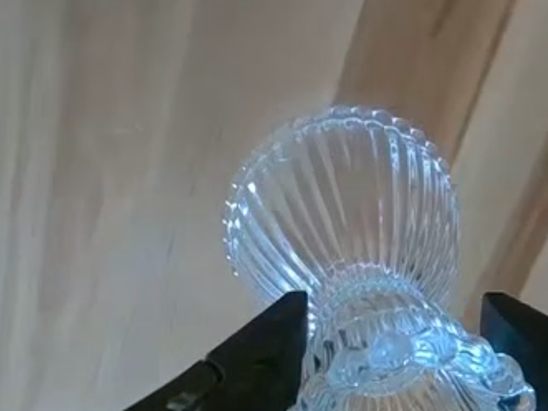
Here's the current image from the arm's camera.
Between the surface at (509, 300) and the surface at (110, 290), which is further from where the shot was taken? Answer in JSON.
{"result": "surface at (110, 290)"}

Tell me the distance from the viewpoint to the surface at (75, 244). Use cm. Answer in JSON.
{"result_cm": 17.3}

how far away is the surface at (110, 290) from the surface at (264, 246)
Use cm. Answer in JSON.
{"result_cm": 5.7}

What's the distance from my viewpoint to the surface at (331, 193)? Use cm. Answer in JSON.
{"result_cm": 15.2}

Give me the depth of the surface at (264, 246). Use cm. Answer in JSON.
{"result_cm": 15.4}

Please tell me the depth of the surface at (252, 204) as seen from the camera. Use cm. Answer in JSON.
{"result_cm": 15.4}

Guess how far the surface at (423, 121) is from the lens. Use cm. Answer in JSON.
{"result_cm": 16.5}

